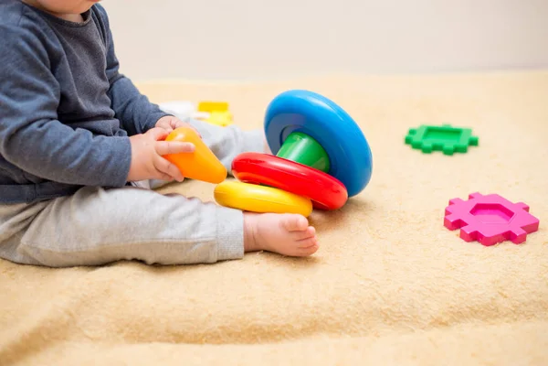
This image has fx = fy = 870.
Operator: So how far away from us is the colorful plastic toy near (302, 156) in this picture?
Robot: 113.5 centimeters
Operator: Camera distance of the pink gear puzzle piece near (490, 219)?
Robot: 113.3 centimeters
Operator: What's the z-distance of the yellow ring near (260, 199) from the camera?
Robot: 107.2 centimeters
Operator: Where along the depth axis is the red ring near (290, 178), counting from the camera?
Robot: 107.1 centimeters
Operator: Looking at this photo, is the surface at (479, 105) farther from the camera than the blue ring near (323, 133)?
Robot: yes
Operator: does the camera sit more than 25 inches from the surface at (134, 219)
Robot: yes
